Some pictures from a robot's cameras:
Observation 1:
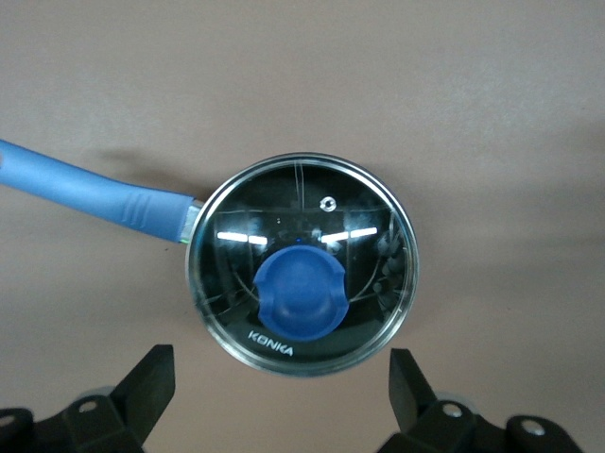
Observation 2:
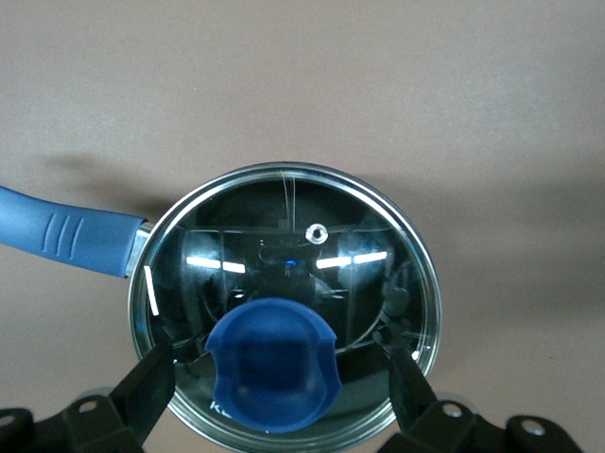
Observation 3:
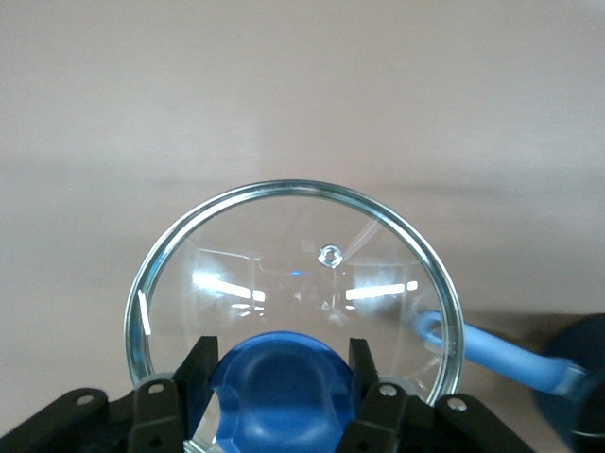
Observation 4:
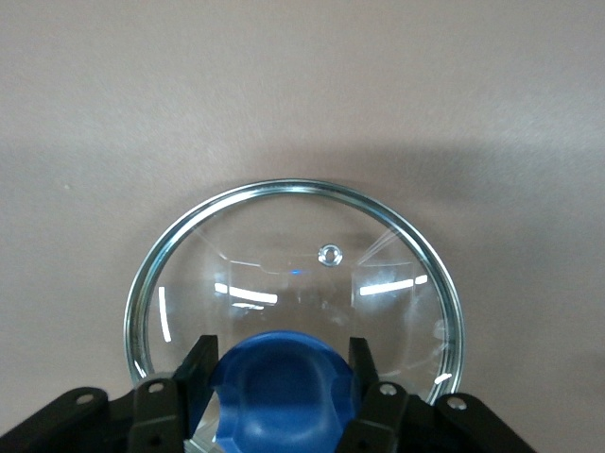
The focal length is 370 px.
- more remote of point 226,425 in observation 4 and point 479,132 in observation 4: point 479,132 in observation 4
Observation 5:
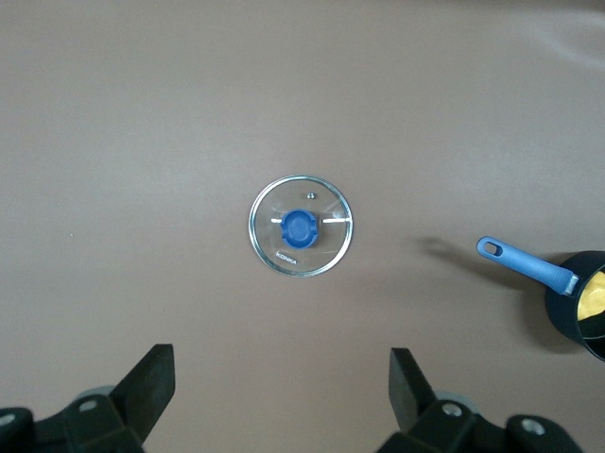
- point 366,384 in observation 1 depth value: 38.5 cm
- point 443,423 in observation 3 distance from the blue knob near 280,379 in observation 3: 6.3 cm
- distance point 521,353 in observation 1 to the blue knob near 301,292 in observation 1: 28.5 cm
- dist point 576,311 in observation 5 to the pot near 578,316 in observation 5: 6.4 cm
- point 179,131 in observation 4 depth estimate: 20.1 cm
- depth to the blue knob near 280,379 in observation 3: 14.3 cm
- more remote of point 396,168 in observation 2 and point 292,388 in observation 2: point 396,168 in observation 2
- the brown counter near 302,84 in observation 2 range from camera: 26.3 cm
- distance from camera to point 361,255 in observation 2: 20.6 cm
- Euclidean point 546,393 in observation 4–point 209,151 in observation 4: 25.5 cm
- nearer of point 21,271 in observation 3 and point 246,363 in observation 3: point 246,363 in observation 3
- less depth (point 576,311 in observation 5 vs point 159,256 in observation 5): point 576,311 in observation 5
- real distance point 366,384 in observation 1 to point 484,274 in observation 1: 16.5 cm
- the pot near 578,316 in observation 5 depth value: 57.9 cm
